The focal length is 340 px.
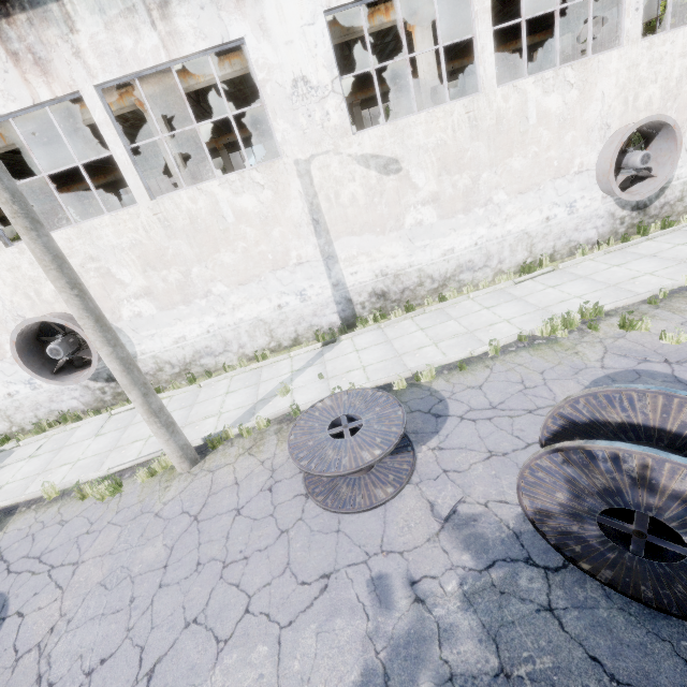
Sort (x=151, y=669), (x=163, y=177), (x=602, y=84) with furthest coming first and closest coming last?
(x=163, y=177) → (x=602, y=84) → (x=151, y=669)

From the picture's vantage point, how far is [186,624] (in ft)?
15.1

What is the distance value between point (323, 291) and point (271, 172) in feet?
12.0

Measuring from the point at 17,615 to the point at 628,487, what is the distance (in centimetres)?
863

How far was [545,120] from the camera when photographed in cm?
978

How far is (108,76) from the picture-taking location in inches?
319

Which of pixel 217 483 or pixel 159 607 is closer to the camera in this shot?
pixel 159 607

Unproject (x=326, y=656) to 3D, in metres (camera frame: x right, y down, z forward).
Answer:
(-0.19, 3.52, 3.87)

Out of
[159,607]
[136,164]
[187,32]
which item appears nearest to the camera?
[159,607]

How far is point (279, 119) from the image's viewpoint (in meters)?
8.91

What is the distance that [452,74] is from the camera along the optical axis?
20.6 metres

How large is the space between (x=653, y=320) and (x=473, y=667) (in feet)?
24.6

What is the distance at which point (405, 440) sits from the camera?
20.7 ft

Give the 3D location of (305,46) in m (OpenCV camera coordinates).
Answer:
(-0.93, -7.23, 8.37)

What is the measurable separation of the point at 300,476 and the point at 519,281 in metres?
8.89

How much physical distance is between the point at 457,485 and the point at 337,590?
7.39 feet

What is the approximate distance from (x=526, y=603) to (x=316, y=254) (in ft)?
29.9

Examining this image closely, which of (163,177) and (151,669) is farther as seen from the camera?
(163,177)

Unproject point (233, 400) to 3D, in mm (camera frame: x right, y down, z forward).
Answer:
(-3060, 1597, 9555)

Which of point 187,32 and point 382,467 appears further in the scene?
point 187,32

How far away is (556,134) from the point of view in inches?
393

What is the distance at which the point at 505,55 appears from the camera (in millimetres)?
21719

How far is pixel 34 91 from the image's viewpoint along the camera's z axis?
26.3 ft
